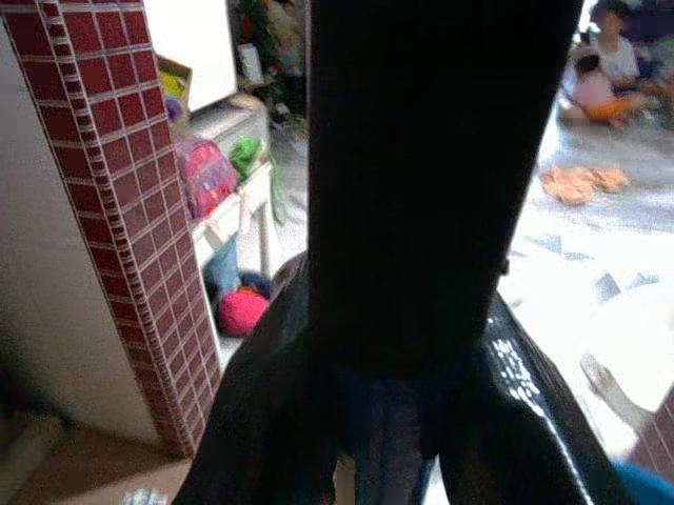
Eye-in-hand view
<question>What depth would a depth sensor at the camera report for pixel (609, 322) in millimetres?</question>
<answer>1066 millimetres</answer>
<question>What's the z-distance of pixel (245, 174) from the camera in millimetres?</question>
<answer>1114 millimetres</answer>
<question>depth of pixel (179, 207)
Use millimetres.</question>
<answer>746 millimetres</answer>
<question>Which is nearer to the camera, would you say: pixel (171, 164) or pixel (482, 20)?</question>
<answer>pixel (482, 20)</answer>
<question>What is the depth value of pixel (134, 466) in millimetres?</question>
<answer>889 millimetres</answer>
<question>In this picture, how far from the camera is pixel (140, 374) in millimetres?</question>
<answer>777 millimetres</answer>
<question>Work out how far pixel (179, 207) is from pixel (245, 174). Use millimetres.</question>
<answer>390 millimetres</answer>
